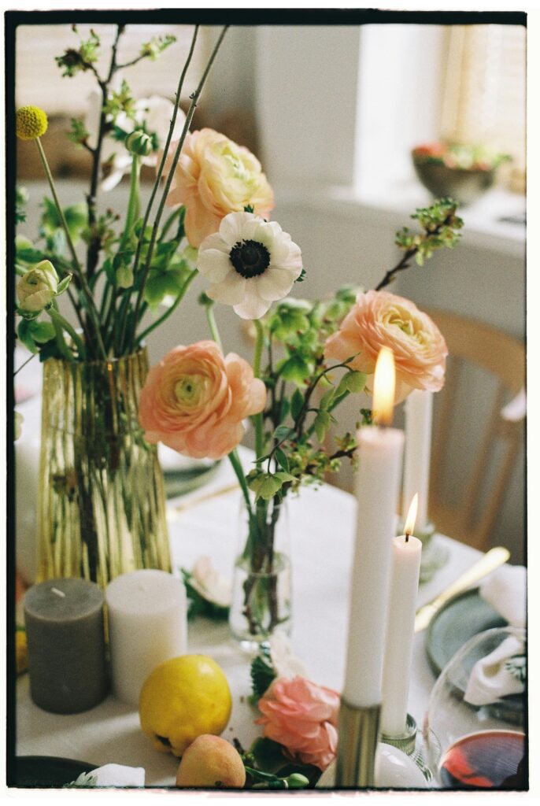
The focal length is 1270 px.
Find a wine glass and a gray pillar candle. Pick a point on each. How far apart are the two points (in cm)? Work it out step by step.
Wine glass: at (478, 727), depth ≈ 88.5 cm
Gray pillar candle: at (66, 645), depth ≈ 95.0 cm
Gap across the image ≈ 30.0 cm
Depth gap = 95.0 - 88.5 = 6.5 cm
Distance = √(gap across the image² + depth gap²) = √(30.0² + 6.5²) = 30.7 cm
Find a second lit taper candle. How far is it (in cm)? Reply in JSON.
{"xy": [374, 541], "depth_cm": 60.9}
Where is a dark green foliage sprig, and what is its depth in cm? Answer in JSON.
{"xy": [319, 377], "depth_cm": 88.2}
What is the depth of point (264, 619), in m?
1.056
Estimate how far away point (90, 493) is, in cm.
98.5
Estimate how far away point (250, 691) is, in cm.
101.2
